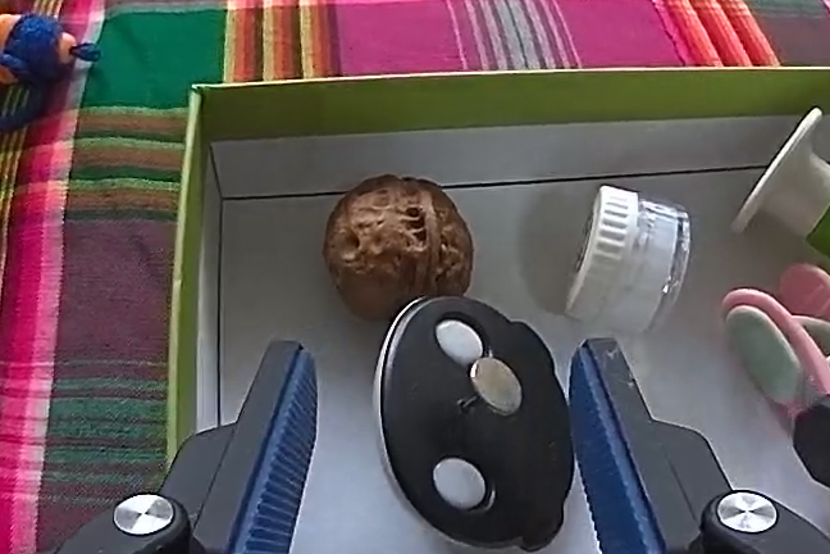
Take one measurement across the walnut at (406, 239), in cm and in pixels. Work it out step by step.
Actual size ≈ 2.7 cm
Opposite edges: (327, 269), (464, 219)
Size in pixels = sqrt((464 - 327)^2 + (269 - 219)^2) = 146 px
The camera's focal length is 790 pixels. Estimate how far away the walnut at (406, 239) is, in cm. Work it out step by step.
Distance = focal length * actual size / size in pixels = 790 * 2.7 / 146 = 14.6 cm
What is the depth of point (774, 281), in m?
0.17
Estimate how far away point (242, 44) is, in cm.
20.3
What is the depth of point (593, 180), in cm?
18.3
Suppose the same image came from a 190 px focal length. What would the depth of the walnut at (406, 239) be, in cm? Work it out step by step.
Distance = focal length * actual size / size in pixels = 190 * 2.7 / 146 = 3.5 cm
